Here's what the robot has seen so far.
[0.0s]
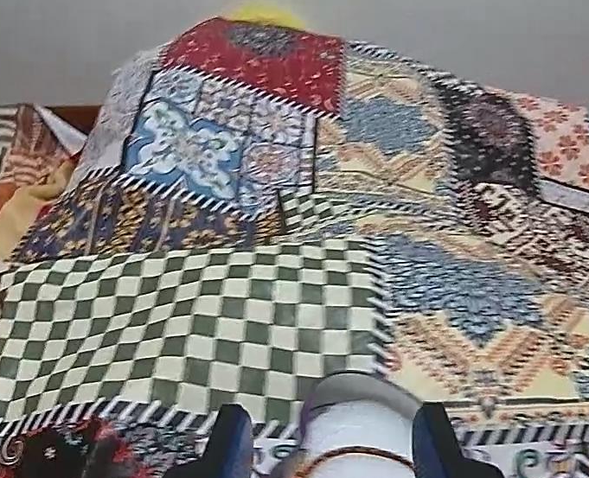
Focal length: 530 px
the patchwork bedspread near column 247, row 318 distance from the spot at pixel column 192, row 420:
6.9cm
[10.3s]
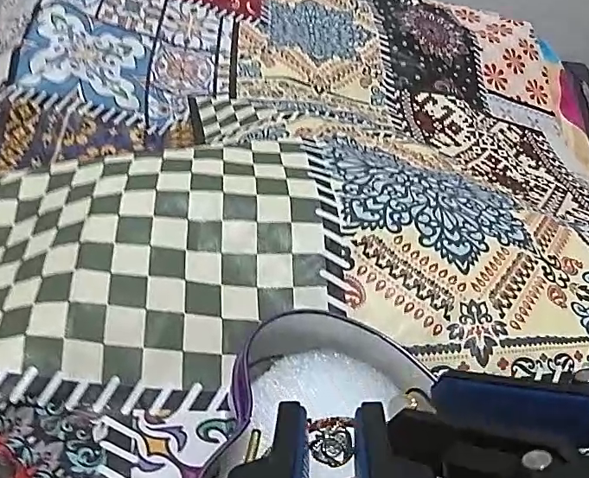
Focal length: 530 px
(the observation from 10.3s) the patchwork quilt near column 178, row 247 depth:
21.6cm
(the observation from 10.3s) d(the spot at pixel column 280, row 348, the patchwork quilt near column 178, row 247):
6.6cm
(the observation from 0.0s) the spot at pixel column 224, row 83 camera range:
64.0cm
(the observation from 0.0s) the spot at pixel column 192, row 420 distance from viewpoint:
25.2cm
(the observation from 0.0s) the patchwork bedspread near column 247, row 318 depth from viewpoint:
29.7cm
